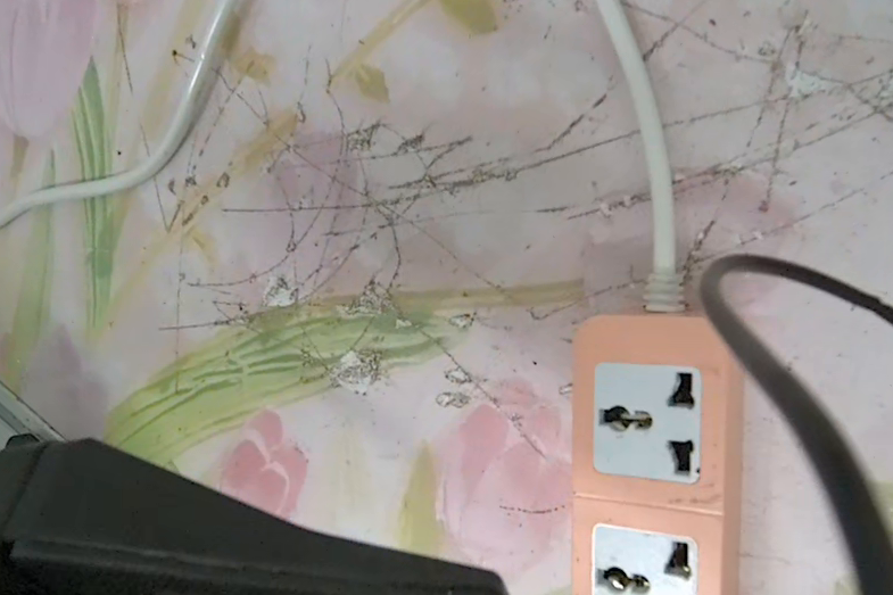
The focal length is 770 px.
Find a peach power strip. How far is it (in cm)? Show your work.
Position in the image: (656, 411)
Edges: (572, 570), (736, 572)
Apparent size = √((736 − 572)² + (572 − 570)²) = 164 px
True size ≈ 5.2 cm
Depth = focal length × true size / apparent size = 770 × 5.2 / 164 = 24.4 cm
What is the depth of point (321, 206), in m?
0.331
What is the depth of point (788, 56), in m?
0.241
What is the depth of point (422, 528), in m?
0.320
